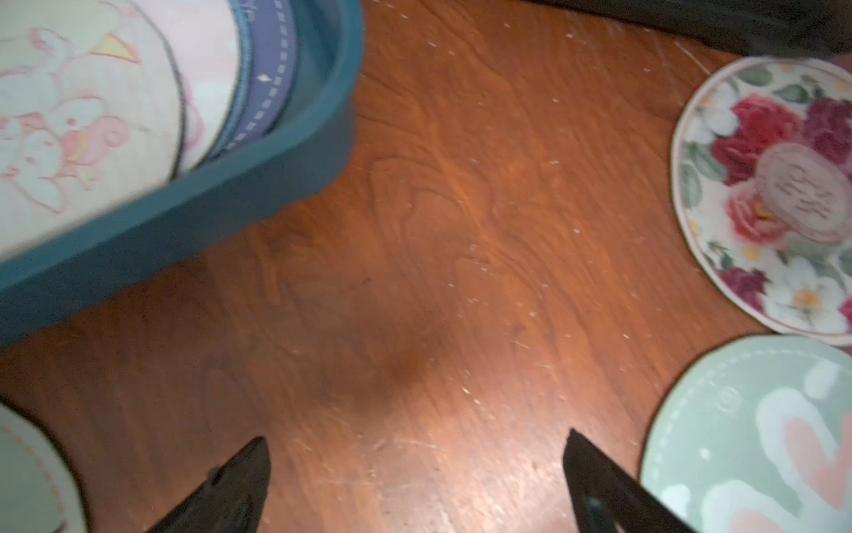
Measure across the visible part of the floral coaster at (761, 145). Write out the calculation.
Physical size ≈ 16.8 cm
Edge pixels: (761, 58), (761, 322)
Size in pixels = 322 − 58 = 264 px
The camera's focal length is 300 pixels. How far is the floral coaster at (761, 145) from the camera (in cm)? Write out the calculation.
Distance = focal length × physical size ÷ size in pixels = 300 × 16.8 ÷ 264 = 19.1 cm
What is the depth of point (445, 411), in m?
0.164
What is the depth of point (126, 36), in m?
0.167
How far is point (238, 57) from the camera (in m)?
0.173
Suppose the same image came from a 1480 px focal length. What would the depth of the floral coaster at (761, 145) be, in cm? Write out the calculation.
Distance = focal length × physical size ÷ size in pixels = 1480 × 16.8 ÷ 264 = 94.2 cm
